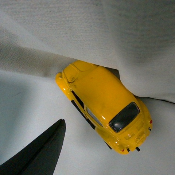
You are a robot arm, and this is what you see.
Should the hand be moved left or right to match up with the yellow beetle toy at (x=102, y=109)?
=> left
What forward distance along the approach axis separates the fingertips from the yellow beetle toy at (x=102, y=109)?
=> approximately 0.006 metres
Vertically, in the tool's frame, how far is it from the tool tip's line to the yellow beetle toy at (x=102, y=109)?
=> 0.005 metres up
